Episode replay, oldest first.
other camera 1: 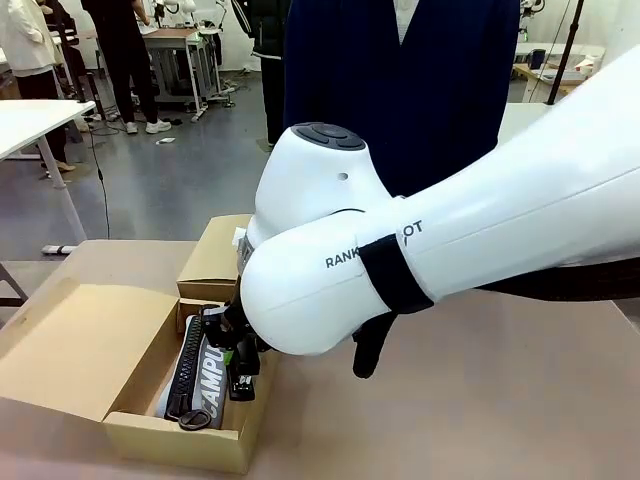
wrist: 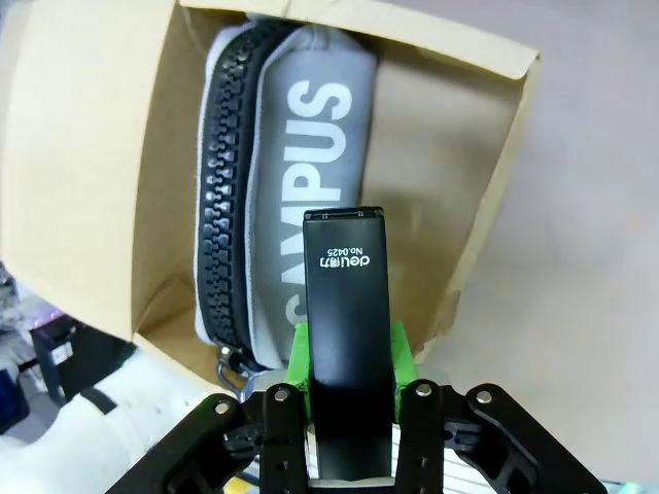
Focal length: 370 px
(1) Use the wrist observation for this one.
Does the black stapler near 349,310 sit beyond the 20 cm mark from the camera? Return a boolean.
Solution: false
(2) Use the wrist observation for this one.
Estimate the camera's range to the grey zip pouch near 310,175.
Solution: Estimated at 21.3 cm.
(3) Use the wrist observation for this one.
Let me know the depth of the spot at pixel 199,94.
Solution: Around 22.1 cm.
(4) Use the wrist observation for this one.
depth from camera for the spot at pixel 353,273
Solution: About 11.8 cm from the camera.
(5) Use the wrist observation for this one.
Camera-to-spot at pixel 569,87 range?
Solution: It's roughly 17.6 cm from the lens.
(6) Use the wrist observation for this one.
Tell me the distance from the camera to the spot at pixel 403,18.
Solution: It's roughly 12.8 cm from the lens.
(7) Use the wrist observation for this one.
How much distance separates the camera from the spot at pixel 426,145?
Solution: It's roughly 22.2 cm from the lens.
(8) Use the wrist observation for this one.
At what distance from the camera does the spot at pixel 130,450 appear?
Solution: The depth is 36.4 cm.
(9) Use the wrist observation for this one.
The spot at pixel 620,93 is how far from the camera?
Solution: Depth: 16.3 cm.
